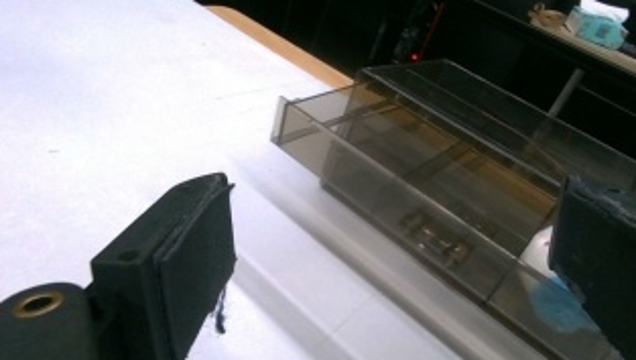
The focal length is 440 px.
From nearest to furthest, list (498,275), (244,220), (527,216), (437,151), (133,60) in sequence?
1. (498,275)
2. (527,216)
3. (437,151)
4. (244,220)
5. (133,60)

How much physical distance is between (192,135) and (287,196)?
9.9 centimetres

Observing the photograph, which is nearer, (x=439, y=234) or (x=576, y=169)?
(x=439, y=234)

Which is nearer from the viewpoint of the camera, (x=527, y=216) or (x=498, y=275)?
(x=498, y=275)

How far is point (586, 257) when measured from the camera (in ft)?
0.279

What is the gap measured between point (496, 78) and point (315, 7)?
0.709 m

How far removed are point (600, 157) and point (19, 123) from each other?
0.423 metres

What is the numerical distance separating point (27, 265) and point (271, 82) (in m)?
0.318

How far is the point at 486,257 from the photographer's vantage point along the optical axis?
0.641 ft

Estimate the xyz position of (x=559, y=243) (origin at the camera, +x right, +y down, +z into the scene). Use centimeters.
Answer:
(5.4, 1.4, 9.4)

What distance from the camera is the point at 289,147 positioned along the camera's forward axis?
0.259m

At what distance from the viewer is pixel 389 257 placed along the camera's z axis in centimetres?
31.2

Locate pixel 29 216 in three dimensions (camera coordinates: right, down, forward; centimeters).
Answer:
(-16.0, 2.1, 26.0)

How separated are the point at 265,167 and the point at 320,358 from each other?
0.171 meters

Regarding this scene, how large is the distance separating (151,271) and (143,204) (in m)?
0.239

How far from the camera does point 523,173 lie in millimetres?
248

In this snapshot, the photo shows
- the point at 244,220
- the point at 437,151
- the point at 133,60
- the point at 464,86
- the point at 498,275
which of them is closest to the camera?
the point at 498,275

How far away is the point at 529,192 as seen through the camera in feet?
0.812

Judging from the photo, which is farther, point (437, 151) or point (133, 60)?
point (133, 60)

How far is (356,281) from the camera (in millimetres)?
284

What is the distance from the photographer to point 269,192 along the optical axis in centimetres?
33.7

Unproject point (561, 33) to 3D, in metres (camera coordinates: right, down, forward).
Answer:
(0.655, -0.393, 1.132)

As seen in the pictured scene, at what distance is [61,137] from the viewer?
325 mm
